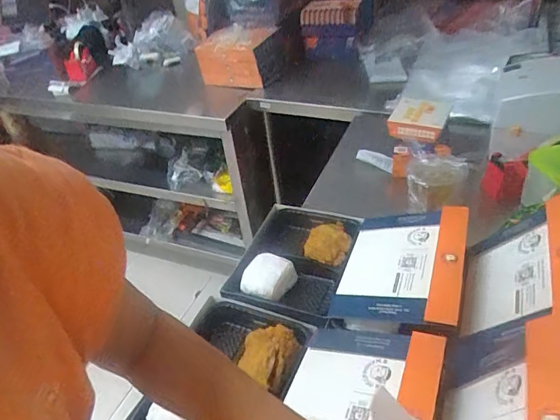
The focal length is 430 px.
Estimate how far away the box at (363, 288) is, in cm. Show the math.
Opposite edges: (220, 291), (461, 301)
Physical span ≈ 38.3 cm
Apparent span = √((461 - 220)² + (301 - 291)²) = 241 px
Distance = focal length · physical span / apparent span = 430 · 38.3 / 241 = 68.3 cm
